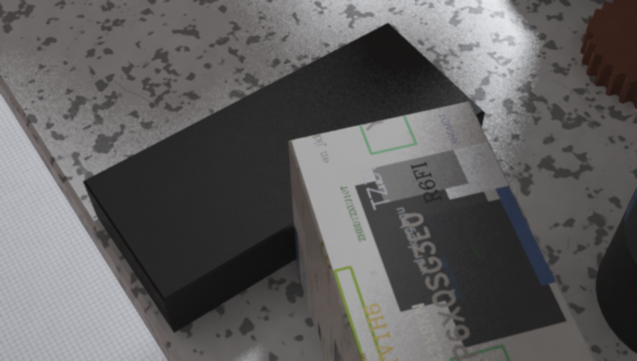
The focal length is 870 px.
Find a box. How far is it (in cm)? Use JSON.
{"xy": [235, 173], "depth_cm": 32.4}
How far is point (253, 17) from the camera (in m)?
0.409
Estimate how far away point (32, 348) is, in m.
1.268
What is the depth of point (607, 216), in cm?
34.0
